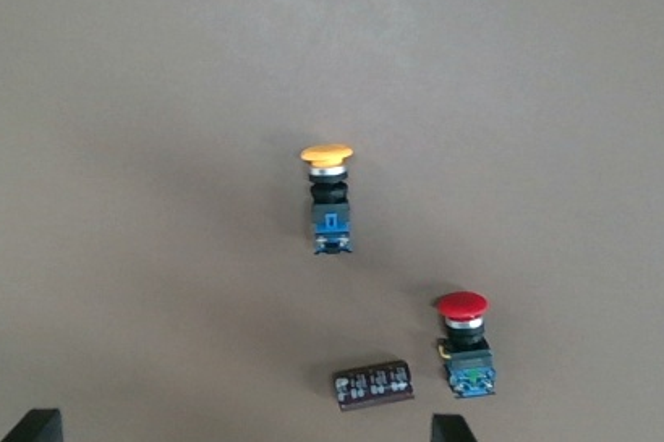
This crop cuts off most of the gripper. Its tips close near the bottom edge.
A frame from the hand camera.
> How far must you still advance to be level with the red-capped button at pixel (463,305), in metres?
The forward distance from the fingertips along the approach axis to the red-capped button at pixel (463,305) is 0.322 metres.
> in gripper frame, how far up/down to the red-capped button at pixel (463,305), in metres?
The up/down offset of the red-capped button at pixel (463,305) from the tool axis, in gripper coordinates, is 0.059 metres down.
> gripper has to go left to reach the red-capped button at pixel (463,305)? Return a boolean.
false
